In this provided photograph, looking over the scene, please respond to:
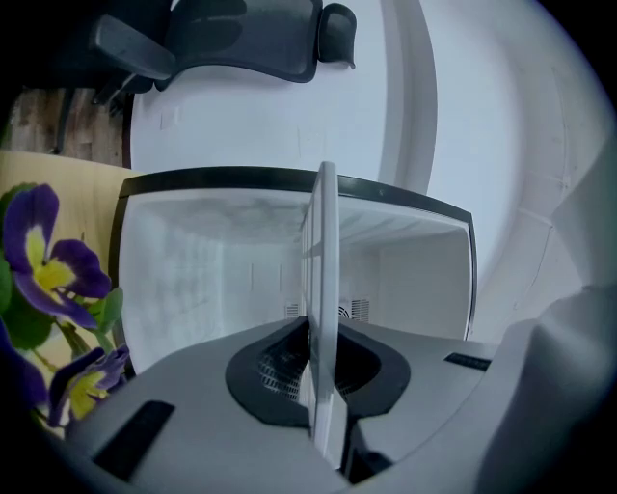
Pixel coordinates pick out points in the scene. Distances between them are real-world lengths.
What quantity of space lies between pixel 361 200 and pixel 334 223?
5.1 centimetres

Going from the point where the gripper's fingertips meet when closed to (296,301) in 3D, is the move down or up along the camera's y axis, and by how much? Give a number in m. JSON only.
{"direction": "down", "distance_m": 0.062}

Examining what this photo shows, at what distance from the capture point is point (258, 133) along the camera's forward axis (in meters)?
0.444

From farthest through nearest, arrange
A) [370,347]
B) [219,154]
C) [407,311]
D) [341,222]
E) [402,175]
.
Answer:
[402,175] > [219,154] > [407,311] > [341,222] > [370,347]

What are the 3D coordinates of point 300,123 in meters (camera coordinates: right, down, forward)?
(-0.033, -0.456, 0.448)

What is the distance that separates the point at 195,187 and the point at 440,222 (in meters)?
0.242

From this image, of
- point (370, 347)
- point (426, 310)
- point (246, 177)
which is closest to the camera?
point (370, 347)

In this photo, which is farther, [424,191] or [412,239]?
[424,191]

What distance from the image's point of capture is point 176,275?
0.461 ft

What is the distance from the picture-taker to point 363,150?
1.678 feet

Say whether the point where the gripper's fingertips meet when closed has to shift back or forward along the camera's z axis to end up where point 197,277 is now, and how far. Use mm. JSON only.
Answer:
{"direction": "forward", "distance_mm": 66}

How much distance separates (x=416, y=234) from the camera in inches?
7.57

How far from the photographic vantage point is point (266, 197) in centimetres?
9.9

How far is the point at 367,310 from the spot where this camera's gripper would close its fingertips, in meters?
0.264

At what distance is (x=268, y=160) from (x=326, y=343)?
588mm

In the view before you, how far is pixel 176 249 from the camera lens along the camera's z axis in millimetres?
144

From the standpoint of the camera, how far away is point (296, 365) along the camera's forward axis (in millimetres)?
85

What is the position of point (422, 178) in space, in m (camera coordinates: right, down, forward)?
(0.464, -0.279, 0.473)

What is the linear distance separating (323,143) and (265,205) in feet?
1.725

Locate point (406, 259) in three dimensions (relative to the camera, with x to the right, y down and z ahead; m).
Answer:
(0.192, 0.025, 0.256)

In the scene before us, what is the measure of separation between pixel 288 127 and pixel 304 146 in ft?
0.299

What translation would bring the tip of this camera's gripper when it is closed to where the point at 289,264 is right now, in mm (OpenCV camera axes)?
(-48, -15, 183)

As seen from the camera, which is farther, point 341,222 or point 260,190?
point 341,222

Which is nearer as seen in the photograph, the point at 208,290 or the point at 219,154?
the point at 208,290

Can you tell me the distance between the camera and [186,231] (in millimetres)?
155

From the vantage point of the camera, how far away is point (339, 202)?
108 millimetres

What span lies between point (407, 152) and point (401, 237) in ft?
1.941
